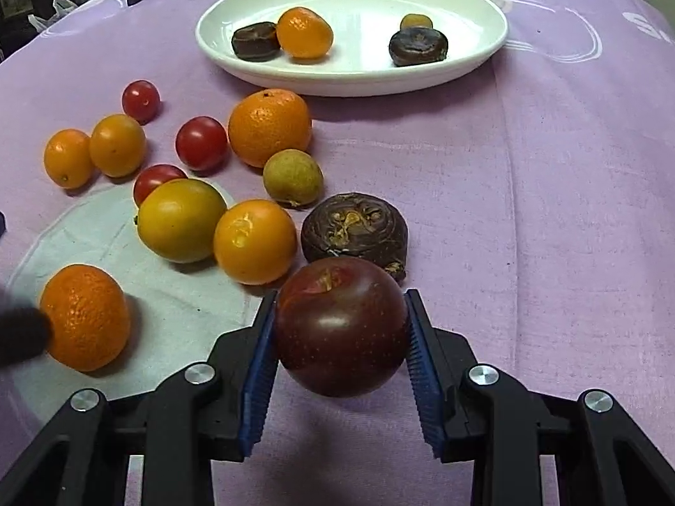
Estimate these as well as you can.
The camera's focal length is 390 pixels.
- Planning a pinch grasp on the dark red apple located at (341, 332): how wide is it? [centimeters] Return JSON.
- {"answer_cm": 3.4}
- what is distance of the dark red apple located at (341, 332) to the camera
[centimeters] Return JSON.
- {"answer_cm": 9.1}
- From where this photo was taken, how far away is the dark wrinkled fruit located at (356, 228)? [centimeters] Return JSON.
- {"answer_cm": 15.3}
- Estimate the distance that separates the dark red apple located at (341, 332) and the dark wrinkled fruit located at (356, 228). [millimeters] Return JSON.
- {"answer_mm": 66}
